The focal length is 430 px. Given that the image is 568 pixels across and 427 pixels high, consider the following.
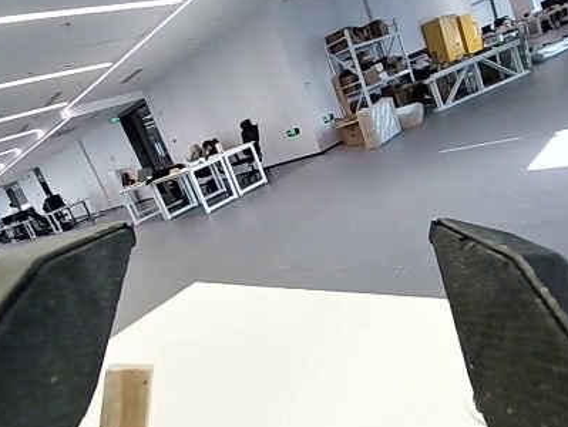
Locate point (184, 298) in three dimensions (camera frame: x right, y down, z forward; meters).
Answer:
(-0.201, 0.171, 0.868)

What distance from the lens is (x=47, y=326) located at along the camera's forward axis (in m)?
0.066

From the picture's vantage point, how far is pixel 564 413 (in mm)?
62

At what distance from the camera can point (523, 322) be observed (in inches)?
2.67

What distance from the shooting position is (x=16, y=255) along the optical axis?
6.8 cm

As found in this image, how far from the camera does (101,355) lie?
0.088 metres

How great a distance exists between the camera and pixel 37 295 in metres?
0.063

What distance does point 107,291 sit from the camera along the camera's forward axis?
0.287 ft

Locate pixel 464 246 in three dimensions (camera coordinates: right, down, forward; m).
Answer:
(0.035, 0.007, 0.086)

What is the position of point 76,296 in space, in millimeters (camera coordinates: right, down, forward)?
(-35, 14, 73)

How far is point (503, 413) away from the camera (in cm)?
7.4

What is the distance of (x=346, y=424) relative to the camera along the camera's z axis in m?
0.391

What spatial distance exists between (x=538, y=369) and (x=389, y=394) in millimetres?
376
